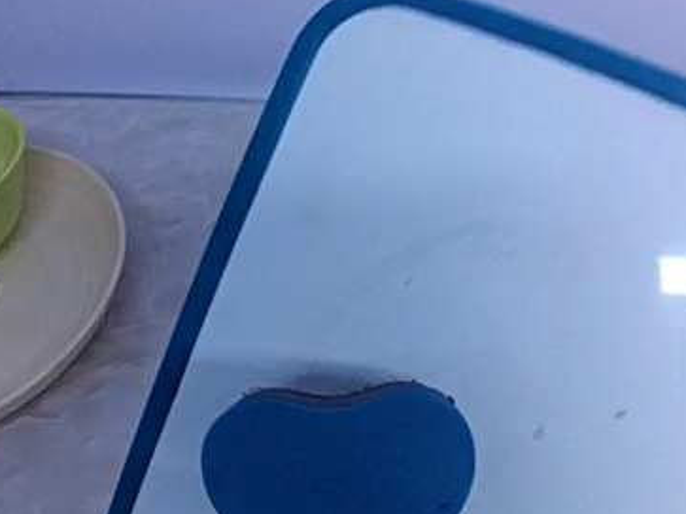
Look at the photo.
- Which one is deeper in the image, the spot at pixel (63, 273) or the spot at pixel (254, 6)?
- The spot at pixel (254, 6).
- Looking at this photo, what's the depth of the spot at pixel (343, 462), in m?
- 0.087 meters.
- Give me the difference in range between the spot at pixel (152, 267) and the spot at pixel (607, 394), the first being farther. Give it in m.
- 0.204 meters.
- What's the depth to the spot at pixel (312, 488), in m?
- 0.086 meters.
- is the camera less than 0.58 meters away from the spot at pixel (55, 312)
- Yes.
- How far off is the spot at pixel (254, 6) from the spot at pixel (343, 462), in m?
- 0.402 meters.
